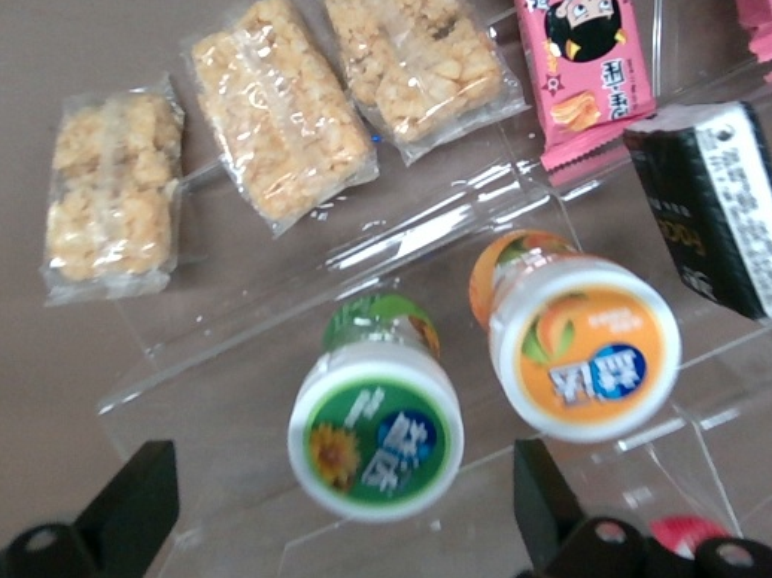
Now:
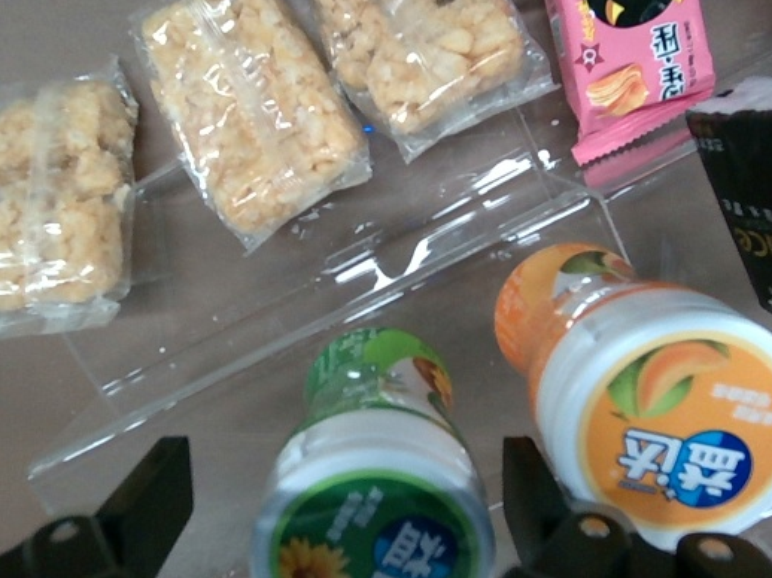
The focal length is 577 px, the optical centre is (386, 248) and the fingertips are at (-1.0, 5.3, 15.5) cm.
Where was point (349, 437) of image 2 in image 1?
[360, 354]
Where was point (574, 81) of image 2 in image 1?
[541, 103]
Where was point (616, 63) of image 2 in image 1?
[574, 90]
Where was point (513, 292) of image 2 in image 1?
[483, 262]
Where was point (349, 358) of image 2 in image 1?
[359, 313]
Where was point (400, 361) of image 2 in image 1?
[398, 316]
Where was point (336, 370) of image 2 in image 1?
[348, 323]
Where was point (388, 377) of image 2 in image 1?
[389, 327]
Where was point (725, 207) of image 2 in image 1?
[651, 204]
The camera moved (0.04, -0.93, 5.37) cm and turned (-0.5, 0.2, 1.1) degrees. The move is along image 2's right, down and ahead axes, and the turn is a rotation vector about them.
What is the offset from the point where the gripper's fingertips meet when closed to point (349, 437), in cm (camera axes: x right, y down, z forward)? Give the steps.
Match in image 1: (360, 354)
Lens distortion: small
Corrected for the turn = (360, 354) rotated by (0.5, -0.2, -1.1) degrees = (360, 349)
Parallax in y = 349 - 437 = -88 px
Pixels from centre = 349 - 248 = 101 px
Depth = (focal length * move down - pixels from centre * move ahead) / parallax = (577 * (-0.93) - 101 * 5.37) / (-88) = (-536.61 - 542.37) / (-88) = -1078.98 / (-88) = 12.3 cm
Right of the camera = (x - centre x) * depth / focal length = (349 - 386) * 12.3 / 577 = -0.8 cm
Down from the camera = (y - centre y) * depth / focal length = (437 - 248) * 12.3 / 577 = 4.0 cm
Offset = (right, down, depth) - fingertips = (-0.8, 4.0, 12.3) - (-1.0, 5.3, 15.5) = (0.2, -1.3, -3.2) cm
Between the fingers? maybe
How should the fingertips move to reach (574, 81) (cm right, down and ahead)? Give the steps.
Match in image 1: (541, 103)
Lens distortion: small
Corrected for the turn = (541, 103) rotated by (0.5, -0.2, -1.1) degrees = (536, 95)
Parallax in x = 536 - 574 = -38 px
Pixels from centre = 536 - 386 = 150 px
Depth = (focal length * move right - pixels from centre * move ahead) / parallax = (577 * 0.04 - 150 * 5.37) / (-38) = (23.08 - 805.5) / (-38) = -782.42 / (-38) = 20.6 cm
Right of the camera = (x - centre x) * depth / focal length = (574 - 386) * 20.6 / 577 = 6.7 cm
Down from the camera = (y - centre y) * depth / focal length = (81 - 248) * 20.6 / 577 = -6.0 cm
Offset = (right, down, depth) - fingertips = (6.7, -6.0, 20.6) - (-1.0, 5.3, 15.5) = (7.7, -11.3, 5.1) cm
Between the fingers? no
